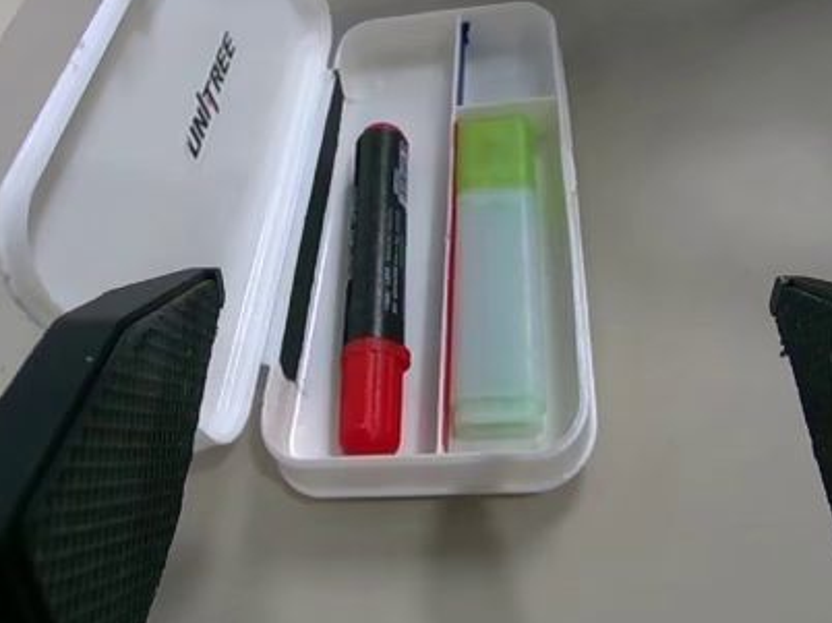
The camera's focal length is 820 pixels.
I need the width of the red marker.
=> 1.7 cm.
i need the depth for the red marker
=> 23.5 cm.
